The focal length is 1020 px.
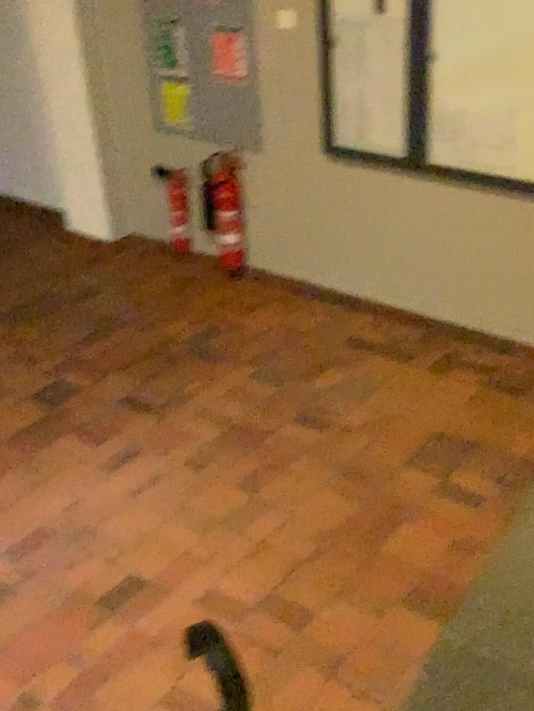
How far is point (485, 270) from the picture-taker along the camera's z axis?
4.94m

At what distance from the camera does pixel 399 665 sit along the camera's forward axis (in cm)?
334

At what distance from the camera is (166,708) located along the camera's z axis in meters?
3.25

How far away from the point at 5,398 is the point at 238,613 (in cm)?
191

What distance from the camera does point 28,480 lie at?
436 cm

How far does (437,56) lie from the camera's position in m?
4.60

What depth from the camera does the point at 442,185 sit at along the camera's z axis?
192 inches

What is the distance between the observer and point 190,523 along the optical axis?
13.3 feet

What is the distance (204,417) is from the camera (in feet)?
15.4

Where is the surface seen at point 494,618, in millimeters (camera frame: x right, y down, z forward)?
(740, 853, 3293)

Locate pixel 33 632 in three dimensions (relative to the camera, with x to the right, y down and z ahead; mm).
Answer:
(-818, 971, 3583)

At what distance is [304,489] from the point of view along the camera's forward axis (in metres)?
4.19

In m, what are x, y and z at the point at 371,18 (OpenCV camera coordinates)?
(0.48, -1.56, 4.75)

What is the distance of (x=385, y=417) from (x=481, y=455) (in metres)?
0.49
